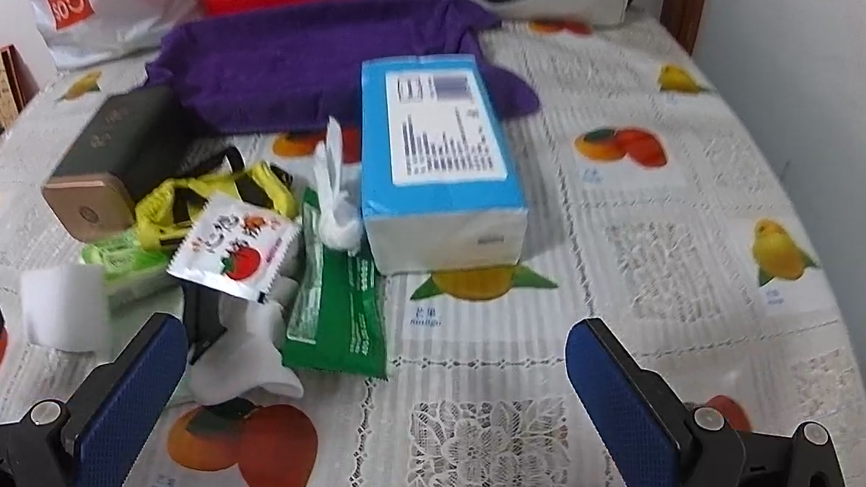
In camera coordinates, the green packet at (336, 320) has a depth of 0.228 meters.
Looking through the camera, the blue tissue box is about 0.239 meters away.
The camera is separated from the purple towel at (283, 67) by 0.457 meters.
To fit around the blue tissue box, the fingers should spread 0.086 meters.
